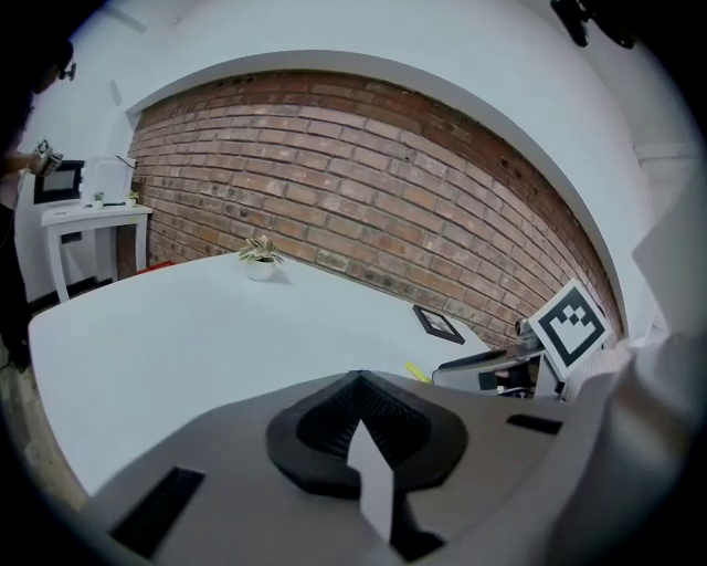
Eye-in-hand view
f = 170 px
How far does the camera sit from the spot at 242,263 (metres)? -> 0.360 metres
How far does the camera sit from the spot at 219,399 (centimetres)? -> 10.1 centimetres
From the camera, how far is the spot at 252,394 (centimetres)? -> 12.1 centimetres
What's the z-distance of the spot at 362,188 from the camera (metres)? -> 0.470 metres
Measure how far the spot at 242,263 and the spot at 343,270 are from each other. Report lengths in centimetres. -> 29.8 centimetres
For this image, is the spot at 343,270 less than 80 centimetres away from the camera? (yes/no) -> Yes
